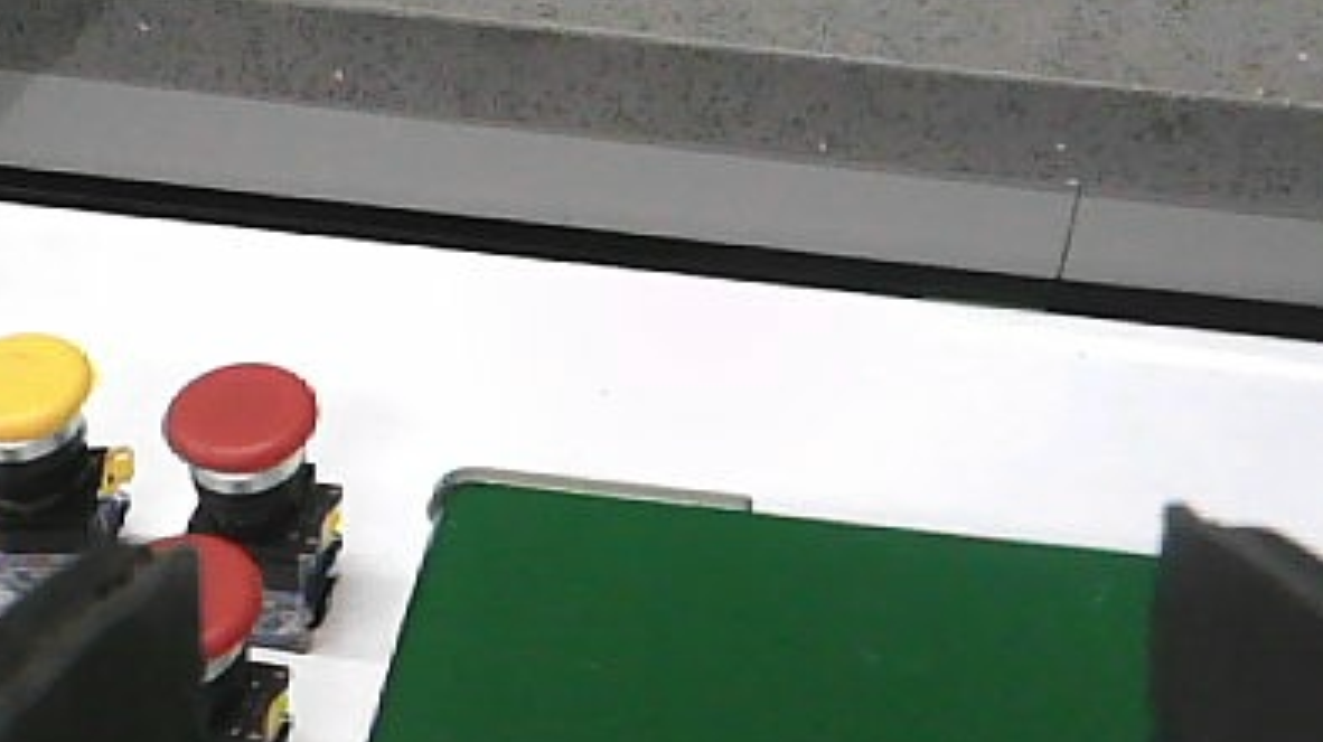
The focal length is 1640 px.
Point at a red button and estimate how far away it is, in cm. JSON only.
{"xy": [236, 418], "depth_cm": 41.6}
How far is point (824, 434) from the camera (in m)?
0.53
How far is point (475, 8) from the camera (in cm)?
54.6
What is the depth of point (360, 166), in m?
0.59
